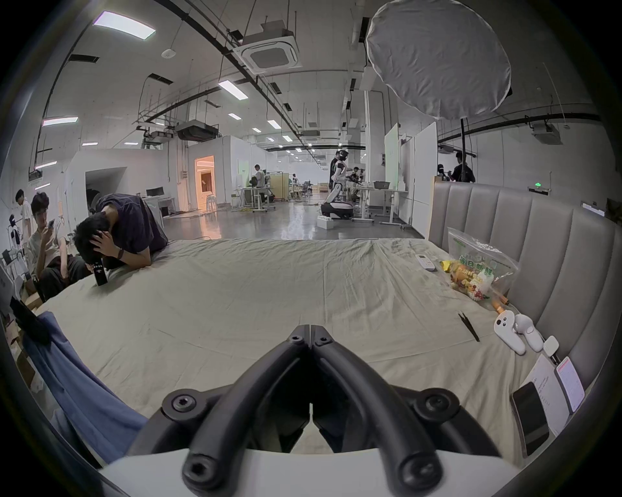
| distant one of the spot at pixel <334, 190>, the remote seen at <423, 261> | The spot at pixel <334, 190>. |
| the spot at pixel <211, 149> range from camera | 6.02 meters. |
| depth of the spot at pixel <193, 128> | 4.81 meters. |
| depth reading for the spot at pixel <398, 194> | 3.85 meters. |
| the spot at pixel <376, 224> depth estimate | 3.58 meters. |
